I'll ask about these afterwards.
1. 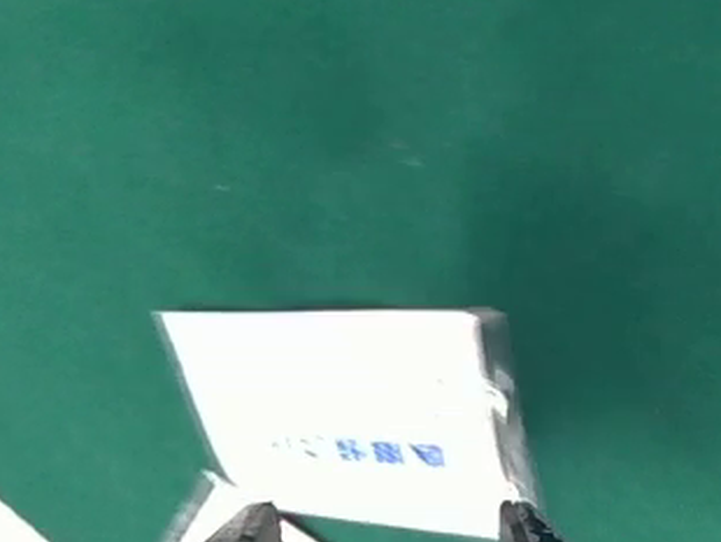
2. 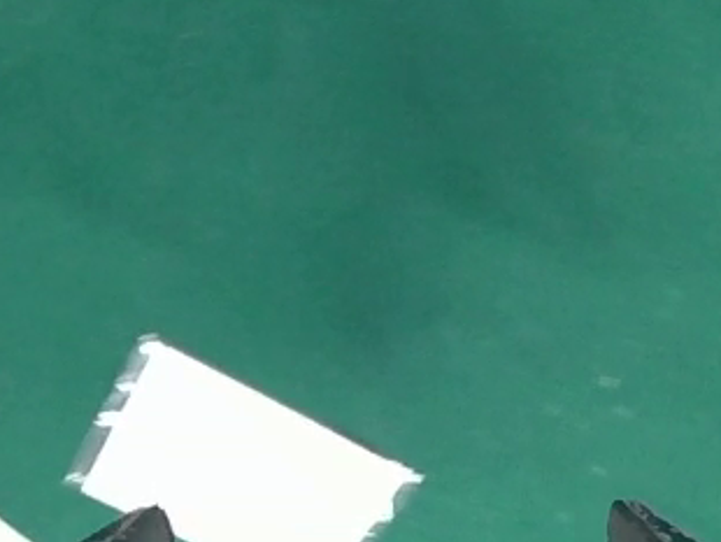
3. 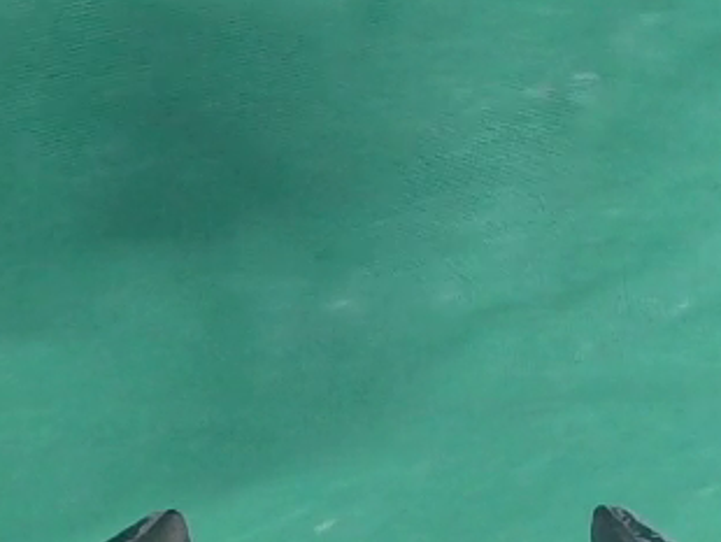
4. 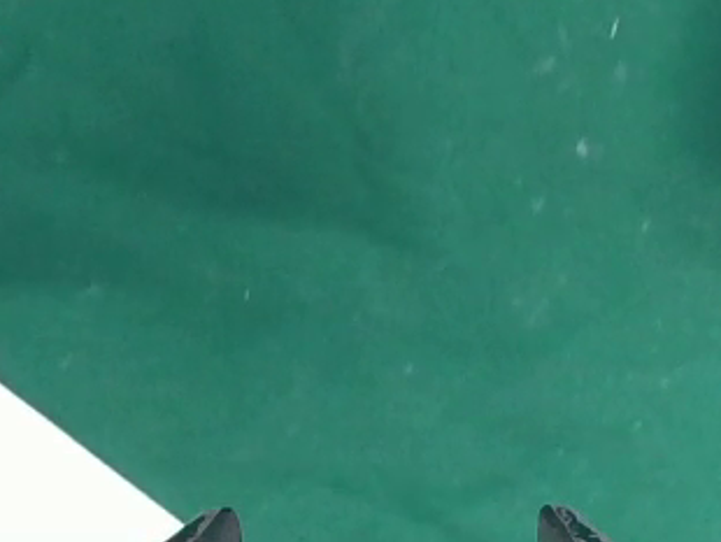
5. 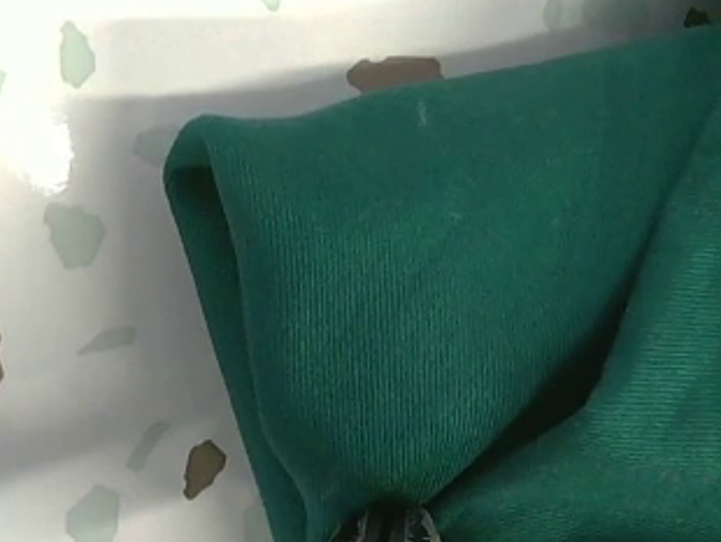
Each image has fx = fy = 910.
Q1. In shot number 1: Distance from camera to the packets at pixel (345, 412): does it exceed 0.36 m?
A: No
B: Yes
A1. A

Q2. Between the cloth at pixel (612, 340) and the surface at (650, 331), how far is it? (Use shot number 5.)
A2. 0.006 m

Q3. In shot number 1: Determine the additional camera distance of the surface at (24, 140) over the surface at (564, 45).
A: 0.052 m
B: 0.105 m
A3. A

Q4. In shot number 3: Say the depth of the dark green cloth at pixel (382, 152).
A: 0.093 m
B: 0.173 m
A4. B

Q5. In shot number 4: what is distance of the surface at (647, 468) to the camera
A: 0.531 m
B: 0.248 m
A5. B

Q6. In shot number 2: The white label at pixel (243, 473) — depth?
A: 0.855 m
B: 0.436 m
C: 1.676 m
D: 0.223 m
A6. D

